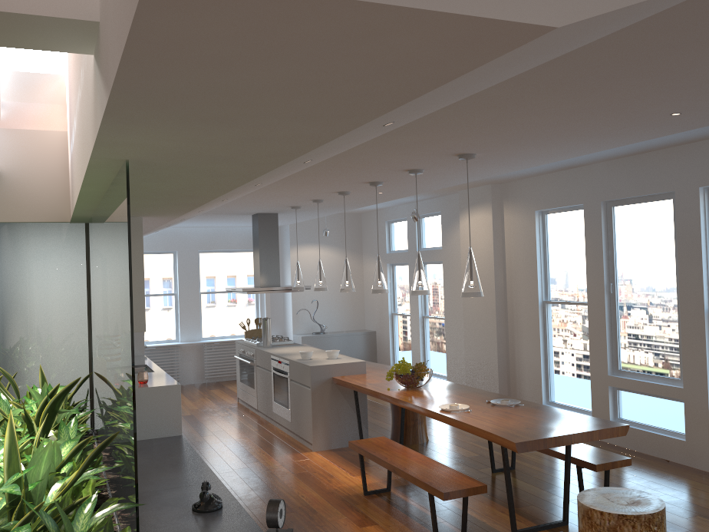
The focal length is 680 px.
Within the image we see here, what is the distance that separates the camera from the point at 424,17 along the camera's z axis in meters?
1.41

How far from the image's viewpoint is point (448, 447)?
21.7 feet

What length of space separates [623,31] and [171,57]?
1.55m

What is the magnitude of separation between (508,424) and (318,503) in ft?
5.32

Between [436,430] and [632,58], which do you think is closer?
[632,58]

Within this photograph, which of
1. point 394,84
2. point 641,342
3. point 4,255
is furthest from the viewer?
point 641,342

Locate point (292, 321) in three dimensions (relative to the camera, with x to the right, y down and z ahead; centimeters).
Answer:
(-101, 90, 1111)

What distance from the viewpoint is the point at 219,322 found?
1126 cm

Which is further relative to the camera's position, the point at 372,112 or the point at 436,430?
the point at 436,430

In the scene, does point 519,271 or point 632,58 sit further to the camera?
point 519,271

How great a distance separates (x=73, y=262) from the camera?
20.2ft

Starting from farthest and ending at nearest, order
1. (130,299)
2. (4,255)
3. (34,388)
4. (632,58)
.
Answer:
(4,255), (34,388), (130,299), (632,58)

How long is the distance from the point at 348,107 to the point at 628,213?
4990 mm

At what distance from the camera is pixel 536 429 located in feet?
14.2

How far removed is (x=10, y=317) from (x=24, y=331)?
0.57 ft

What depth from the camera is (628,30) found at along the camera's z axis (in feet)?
7.57

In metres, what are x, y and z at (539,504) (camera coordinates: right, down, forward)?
(1.35, 1.73, 5.00)

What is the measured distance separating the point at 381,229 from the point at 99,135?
340 inches

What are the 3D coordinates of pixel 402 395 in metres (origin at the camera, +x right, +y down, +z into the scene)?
(0.39, 1.07, 5.62)

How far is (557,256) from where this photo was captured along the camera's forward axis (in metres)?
7.39

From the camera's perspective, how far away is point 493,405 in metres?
5.11

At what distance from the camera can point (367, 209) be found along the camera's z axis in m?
10.8

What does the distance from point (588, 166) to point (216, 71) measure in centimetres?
572
